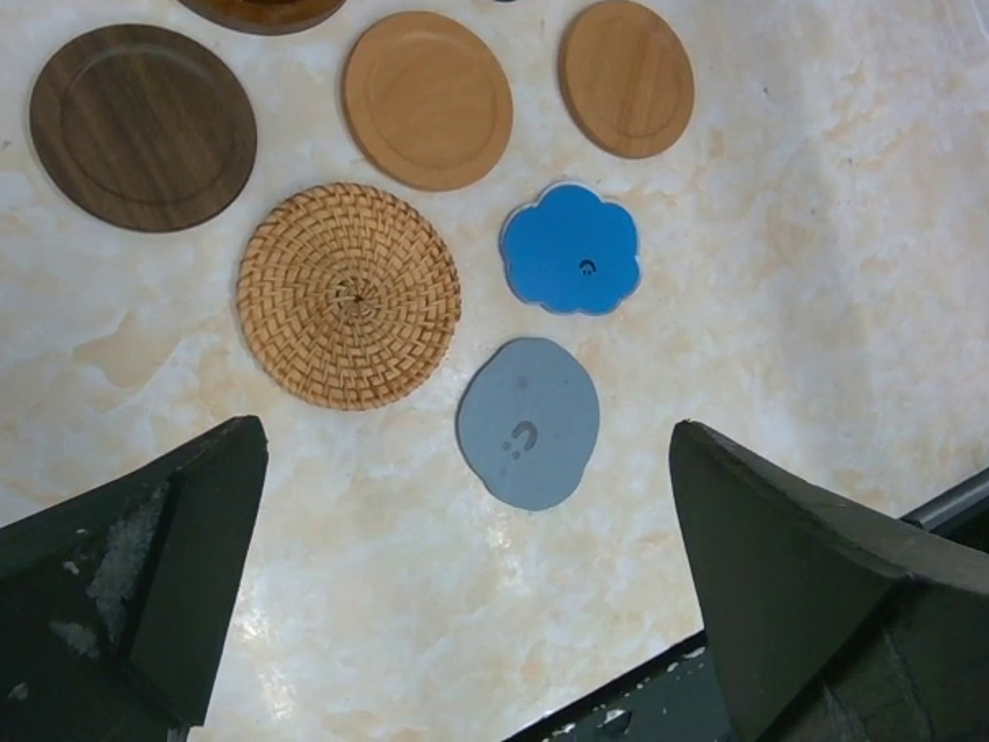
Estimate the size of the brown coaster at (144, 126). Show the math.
Physical size: about 8.9 cm
Edges: (71, 199), (215, 55)
Size in pixels = sqrt((215 - 71)^2 + (199 - 55)^2) = 204 px
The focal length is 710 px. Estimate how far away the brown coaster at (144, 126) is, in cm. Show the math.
Distance from the camera = focal length * physical size / size in pixels = 710 * 8.9 / 204 = 31.0 cm
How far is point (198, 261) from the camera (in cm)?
31.5
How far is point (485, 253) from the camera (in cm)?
37.0
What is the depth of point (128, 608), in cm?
9.1
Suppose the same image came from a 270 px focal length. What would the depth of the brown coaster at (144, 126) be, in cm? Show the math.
Distance from the camera = focal length * physical size / size in pixels = 270 * 8.9 / 204 = 11.8 cm
